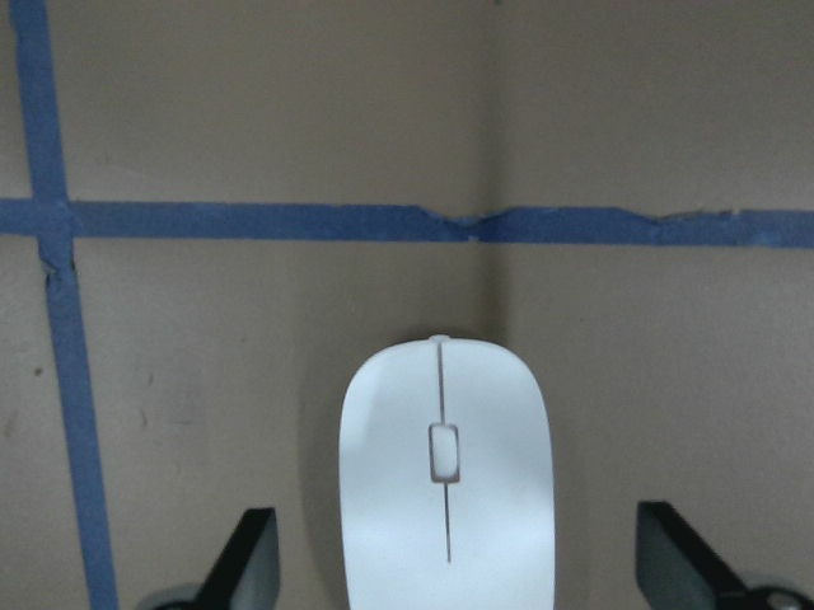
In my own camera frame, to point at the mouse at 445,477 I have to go up.
